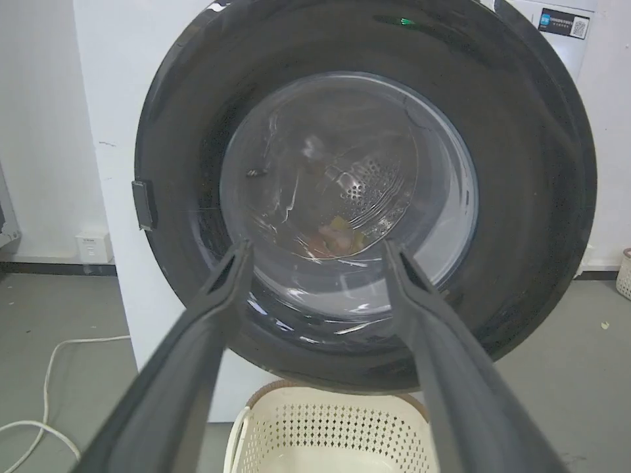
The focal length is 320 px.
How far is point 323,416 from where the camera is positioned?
582 mm

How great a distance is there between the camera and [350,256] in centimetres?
50.4

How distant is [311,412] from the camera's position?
1.899ft

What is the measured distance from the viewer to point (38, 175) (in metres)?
0.96

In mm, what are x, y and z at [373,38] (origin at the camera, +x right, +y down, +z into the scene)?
(59, -205, 323)

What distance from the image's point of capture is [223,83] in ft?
1.17

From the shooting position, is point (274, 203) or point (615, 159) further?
point (615, 159)

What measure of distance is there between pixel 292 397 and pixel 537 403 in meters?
0.58

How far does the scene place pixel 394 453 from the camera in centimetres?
57.0

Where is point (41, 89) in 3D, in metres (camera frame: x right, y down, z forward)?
(-0.760, -0.408, 0.859)

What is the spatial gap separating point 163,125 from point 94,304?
0.84 m

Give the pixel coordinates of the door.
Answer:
[527,163]

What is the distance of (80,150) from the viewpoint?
93.6cm

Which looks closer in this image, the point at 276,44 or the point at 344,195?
the point at 276,44

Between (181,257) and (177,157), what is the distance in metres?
0.13

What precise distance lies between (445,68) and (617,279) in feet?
4.40

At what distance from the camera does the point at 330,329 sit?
45.8 centimetres

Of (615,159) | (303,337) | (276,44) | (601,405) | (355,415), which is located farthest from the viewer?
(615,159)
